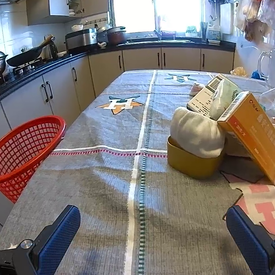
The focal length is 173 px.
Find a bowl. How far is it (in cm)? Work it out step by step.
Pixel: (189, 162)
Endpoints: (167, 153), (218, 167)
Apparent size = √((218 - 167)² + (167 - 153)²) = 53 px
Real size ≈ 6.2 cm
Distance from the camera = focal length · real size / apparent size = 173 · 6.2 / 53 = 20.2 cm
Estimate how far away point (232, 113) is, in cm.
15.3
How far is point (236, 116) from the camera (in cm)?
15.3
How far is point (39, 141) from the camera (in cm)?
35.7
